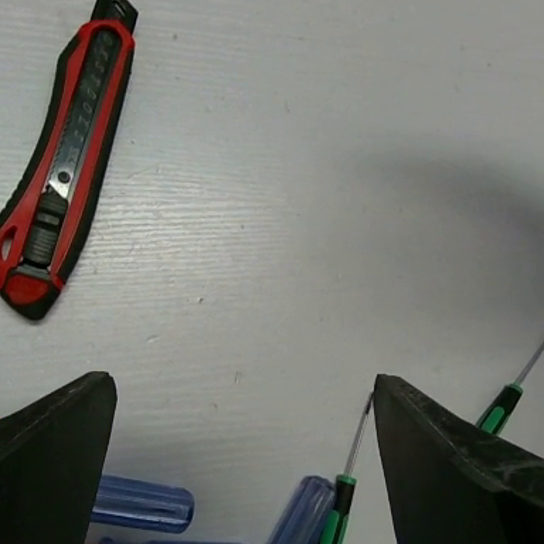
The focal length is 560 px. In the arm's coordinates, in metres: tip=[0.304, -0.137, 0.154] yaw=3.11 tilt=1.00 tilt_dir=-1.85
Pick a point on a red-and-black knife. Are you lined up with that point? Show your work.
Red-and-black knife: pixel (37, 235)
Going straight down, the gripper lands at: (153, 377)
Error right in the picture ≈ -0.056 m
Error up in the picture ≈ 0.063 m
Picture right, in the arm's axes = (cos(yaw), sin(yaw)) = (cos(3.11), sin(3.11)) = (-1.000, 0.032)
Picture up, in the arm's axes = (-sin(yaw), cos(yaw)) = (-0.032, -1.000)
Move = error right * picture right + error up * picture up = -0.056 * (-1.000, 0.032) + 0.063 * (-0.032, -1.000) = (0.054, -0.065) m
Goal = tip + move = (0.304, -0.137) + (0.054, -0.065) = (0.358, -0.202) m
Distance to move = sqrt(0.054^2 + (-0.065)^2) = 0.085 m
Lined up (within 0.02 m)? 0.085 >= 0.02, so no
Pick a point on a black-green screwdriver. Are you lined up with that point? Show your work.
Black-green screwdriver: pixel (493, 420)
Going straight down, the gripper lands at: (153, 377)
Error right in the picture ≈ 0.203 m
Error up in the picture ≈ -0.028 m
Picture right, in the arm's axes = (cos(yaw), sin(yaw)) = (cos(3.11), sin(3.11)) = (-1.000, 0.032)
Picture up, in the arm's axes = (-sin(yaw), cos(yaw)) = (-0.032, -1.000)
Move = error right * picture right + error up * picture up = 0.203 * (-1.000, 0.032) + (-0.028) * (-0.032, -1.000) = (-0.202, 0.034) m
Goal = tip + move = (0.304, -0.137) + (-0.202, 0.034) = (0.102, -0.103) m
Distance to move = sqrt((-0.202)^2 + 0.034^2) = 0.205 m
Lined up (within 0.02 m)? 0.205 >= 0.02, so no
